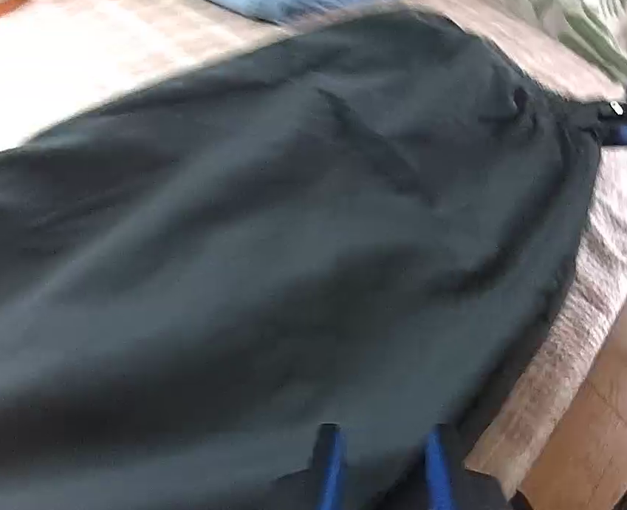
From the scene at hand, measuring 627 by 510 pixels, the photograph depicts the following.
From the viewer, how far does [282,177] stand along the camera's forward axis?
0.653 feet

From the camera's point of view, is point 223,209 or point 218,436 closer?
point 218,436

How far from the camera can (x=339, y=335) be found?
0.538 ft

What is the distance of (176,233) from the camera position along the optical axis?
0.176 meters

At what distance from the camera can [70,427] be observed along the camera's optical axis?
4.98 inches

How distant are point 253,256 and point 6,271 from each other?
0.365 feet

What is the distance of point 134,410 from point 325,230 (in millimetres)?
100

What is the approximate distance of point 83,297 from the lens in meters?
0.155

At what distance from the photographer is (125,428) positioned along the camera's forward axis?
13.1 centimetres

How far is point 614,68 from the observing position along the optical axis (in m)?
0.497

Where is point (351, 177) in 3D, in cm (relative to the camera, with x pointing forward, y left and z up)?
(20.9, -1.7, 3.6)

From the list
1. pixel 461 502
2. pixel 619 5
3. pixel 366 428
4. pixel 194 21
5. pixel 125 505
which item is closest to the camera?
pixel 461 502

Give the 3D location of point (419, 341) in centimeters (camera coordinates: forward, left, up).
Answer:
(16.7, -4.0, -3.3)

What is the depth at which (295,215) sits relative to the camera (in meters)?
0.191

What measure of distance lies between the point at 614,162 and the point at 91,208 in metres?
0.387

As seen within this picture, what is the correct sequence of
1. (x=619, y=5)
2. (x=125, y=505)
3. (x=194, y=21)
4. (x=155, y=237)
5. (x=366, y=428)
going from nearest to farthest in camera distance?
(x=125, y=505) → (x=366, y=428) → (x=155, y=237) → (x=194, y=21) → (x=619, y=5)

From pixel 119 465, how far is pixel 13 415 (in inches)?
1.60

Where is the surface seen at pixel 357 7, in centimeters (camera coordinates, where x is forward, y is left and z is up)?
(36.5, -3.0, 22.4)

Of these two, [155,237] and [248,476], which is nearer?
[248,476]

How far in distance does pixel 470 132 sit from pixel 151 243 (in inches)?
6.94

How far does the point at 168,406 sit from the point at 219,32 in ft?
0.968

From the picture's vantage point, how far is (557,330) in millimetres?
204

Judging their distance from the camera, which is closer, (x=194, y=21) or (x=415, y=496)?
(x=415, y=496)
